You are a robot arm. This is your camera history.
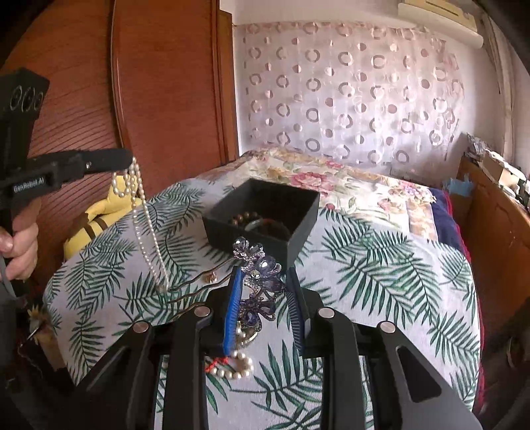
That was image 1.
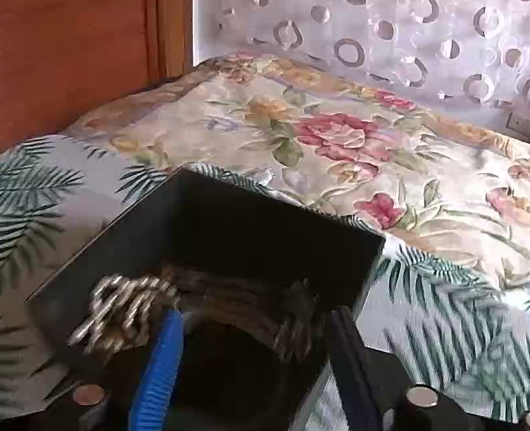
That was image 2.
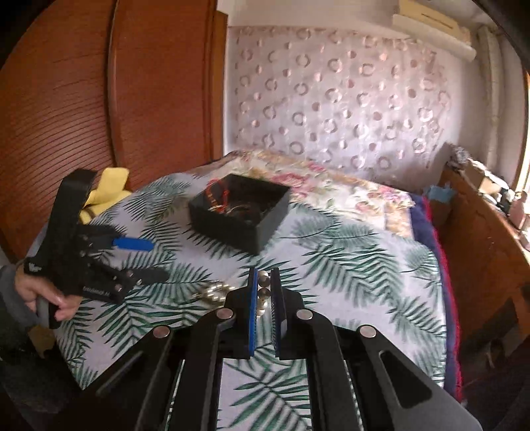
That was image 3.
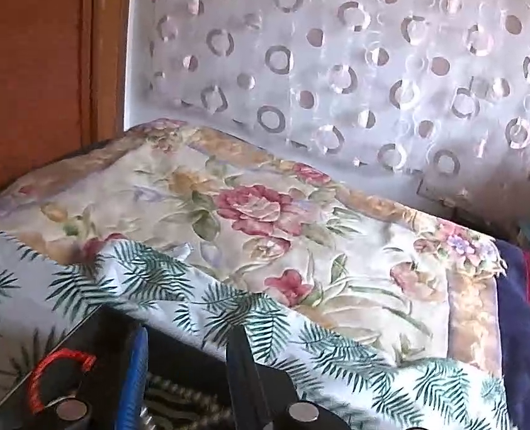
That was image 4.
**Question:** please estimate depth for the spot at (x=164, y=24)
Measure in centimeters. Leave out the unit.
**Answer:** 194

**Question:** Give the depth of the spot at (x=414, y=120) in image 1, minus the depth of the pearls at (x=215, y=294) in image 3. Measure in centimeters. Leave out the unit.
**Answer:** 108

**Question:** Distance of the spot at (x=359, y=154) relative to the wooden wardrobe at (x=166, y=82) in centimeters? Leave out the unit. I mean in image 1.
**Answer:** 179

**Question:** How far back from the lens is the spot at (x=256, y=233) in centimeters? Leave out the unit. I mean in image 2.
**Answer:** 23

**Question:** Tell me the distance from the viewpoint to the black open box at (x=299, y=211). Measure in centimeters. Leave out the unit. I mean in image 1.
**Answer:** 33

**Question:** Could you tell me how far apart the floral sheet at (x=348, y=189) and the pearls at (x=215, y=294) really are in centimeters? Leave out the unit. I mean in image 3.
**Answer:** 113

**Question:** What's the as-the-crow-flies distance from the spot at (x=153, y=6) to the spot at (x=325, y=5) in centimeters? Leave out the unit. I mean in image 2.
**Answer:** 99

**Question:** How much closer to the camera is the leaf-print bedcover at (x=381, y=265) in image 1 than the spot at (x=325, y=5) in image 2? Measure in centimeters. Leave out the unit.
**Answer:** 155

